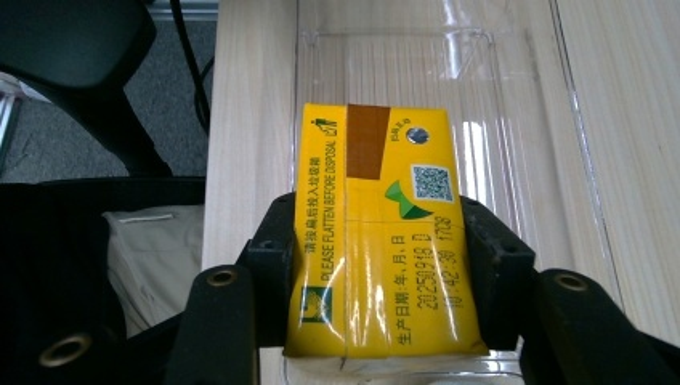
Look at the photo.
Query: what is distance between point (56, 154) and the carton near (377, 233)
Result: 115.6 centimeters.
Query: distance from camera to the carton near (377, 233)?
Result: 6.9 centimeters.
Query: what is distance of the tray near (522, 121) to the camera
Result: 27.2 centimeters.
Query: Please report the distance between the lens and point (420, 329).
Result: 6.2 centimeters.
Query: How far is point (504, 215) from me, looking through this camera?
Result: 25.0 centimeters.
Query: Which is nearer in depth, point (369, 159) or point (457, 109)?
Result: Point (369, 159).
